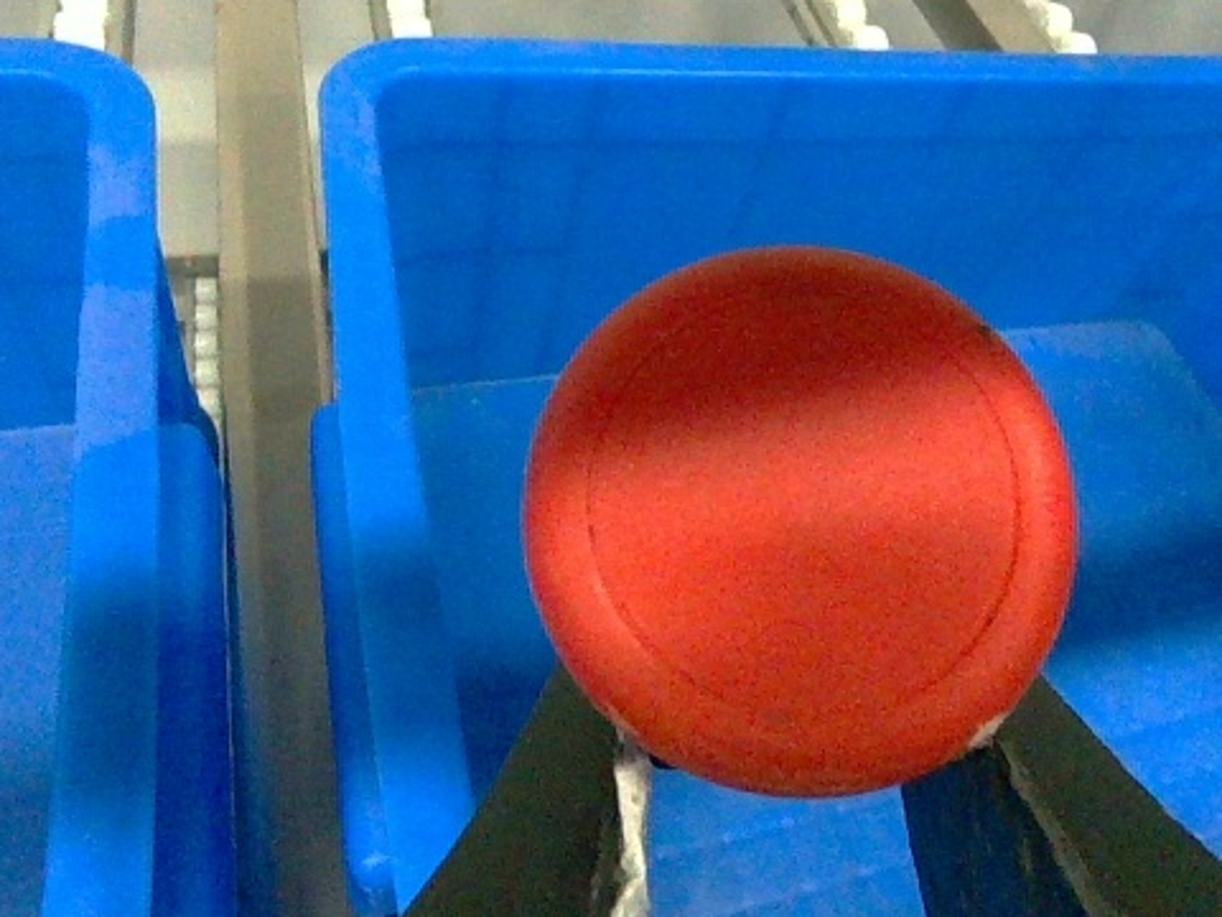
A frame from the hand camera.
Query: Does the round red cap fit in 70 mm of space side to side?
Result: yes
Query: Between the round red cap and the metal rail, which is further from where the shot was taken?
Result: the metal rail
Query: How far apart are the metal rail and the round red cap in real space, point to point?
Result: 380 mm
